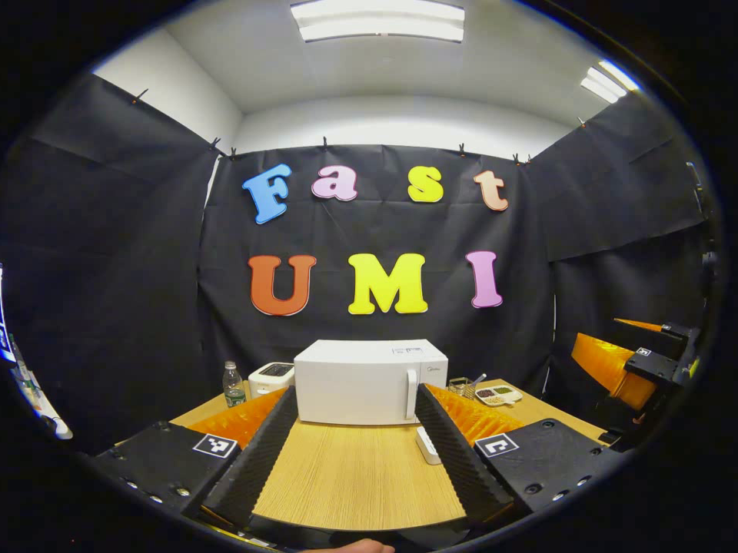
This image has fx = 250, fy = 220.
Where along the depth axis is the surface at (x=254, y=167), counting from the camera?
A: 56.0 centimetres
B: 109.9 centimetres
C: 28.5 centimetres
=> B
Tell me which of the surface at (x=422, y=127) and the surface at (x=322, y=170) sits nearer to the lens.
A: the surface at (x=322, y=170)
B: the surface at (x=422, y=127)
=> A
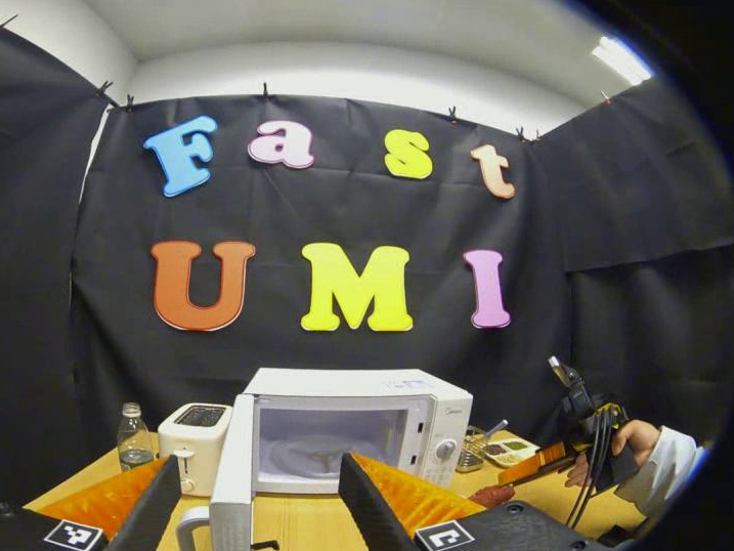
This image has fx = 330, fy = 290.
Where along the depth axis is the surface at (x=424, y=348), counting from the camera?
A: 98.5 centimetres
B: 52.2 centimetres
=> A
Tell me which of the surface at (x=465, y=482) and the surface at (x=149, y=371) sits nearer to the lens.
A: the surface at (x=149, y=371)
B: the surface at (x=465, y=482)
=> B
